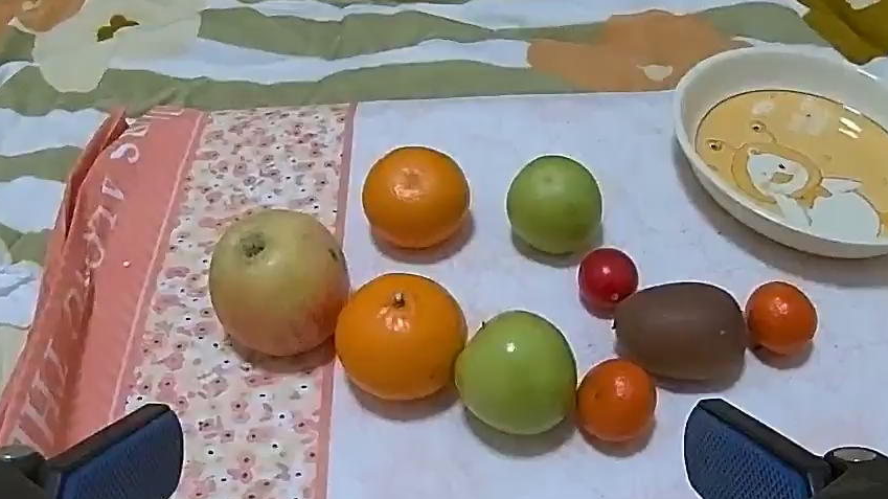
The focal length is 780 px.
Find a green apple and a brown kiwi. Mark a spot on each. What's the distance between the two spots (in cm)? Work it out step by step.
Green apple: pixel (518, 377), depth ≈ 33.1 cm
Brown kiwi: pixel (681, 330), depth ≈ 35.4 cm
Difference in the image plane ≈ 8.2 cm
Depth difference = 35.4 - 33.1 = 2.3 cm
Total distance = √(difference in the image plane² + depth difference²) = √(8.2² + 2.3²) = 8.5 cm
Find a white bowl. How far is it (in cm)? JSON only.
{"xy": [727, 74], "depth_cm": 51.7}
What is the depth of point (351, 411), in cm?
37.1
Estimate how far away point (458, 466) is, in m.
0.346
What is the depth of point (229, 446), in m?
0.358
